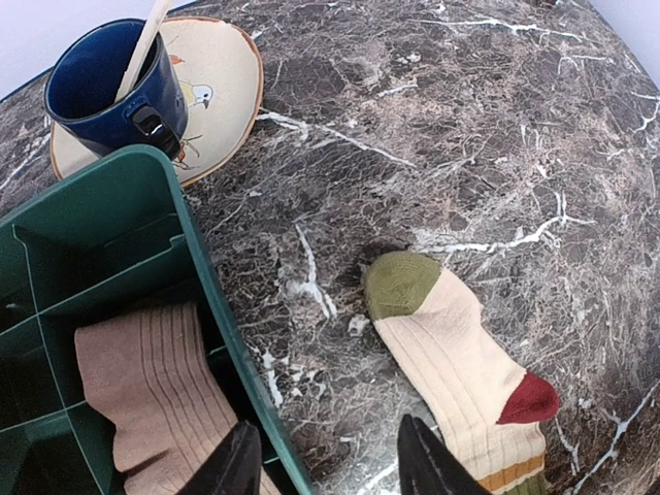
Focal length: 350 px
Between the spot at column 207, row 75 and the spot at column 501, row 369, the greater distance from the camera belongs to the spot at column 207, row 75.
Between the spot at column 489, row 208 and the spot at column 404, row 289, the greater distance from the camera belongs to the spot at column 489, row 208.
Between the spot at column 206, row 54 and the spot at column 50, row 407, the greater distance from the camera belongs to the spot at column 206, row 54.
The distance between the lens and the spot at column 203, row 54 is twenty-eight centimetres.
